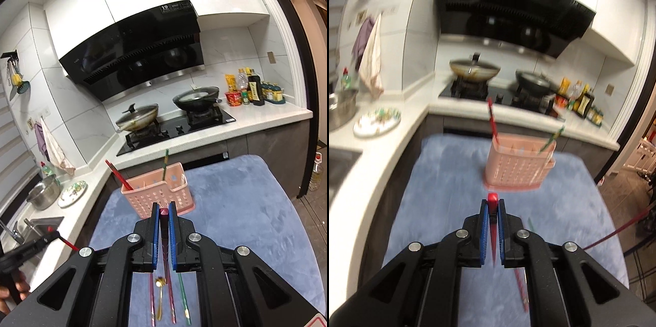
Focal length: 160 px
(1) Depth of the bright red chopstick at (492,201) from the viewer?
A. 118mm
B. 60mm
Solution: A.
(2) Pixel (593,147) is how far from the bright red chopstick at (492,201)?
A. 1677mm
B. 2663mm
C. 4230mm
D. 1056mm
Solution: D.
(3) How far is pixel (593,147) from where the picture was taken?
A. 898mm
B. 601mm
C. 2009mm
D. 1343mm
Solution: A.
(4) Along the optical axis, what's the offset from pixel (604,244) to pixel (421,98)?
A. 327mm
B. 149mm
C. 1563mm
D. 715mm
Solution: A.
(5) whats closer to the camera pixel (429,242) or pixel (383,64)
A. pixel (429,242)
B. pixel (383,64)
Solution: A.
(6) the depth at pixel (467,248)?
A. 301mm
B. 147mm
C. 620mm
D. 71mm
Solution: D.
(7) So how far away from us is pixel (595,126) in this picture?
A. 1046mm
B. 529mm
Solution: A.
